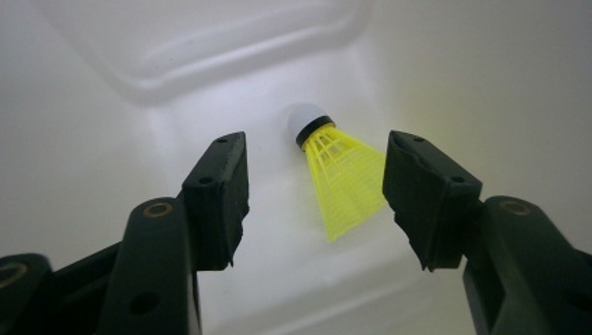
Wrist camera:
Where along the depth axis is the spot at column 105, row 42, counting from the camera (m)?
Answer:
The depth is 0.205 metres.
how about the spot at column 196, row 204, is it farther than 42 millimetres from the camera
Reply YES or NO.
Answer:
YES
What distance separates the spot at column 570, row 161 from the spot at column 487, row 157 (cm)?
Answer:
About 6.1 centimetres.
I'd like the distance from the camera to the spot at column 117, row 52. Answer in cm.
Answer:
Somewhere near 20.5 centimetres.
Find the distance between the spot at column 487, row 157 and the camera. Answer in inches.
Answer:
I'd estimate 8.4 inches.
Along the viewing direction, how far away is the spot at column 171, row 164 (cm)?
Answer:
It's about 20.2 centimetres away.
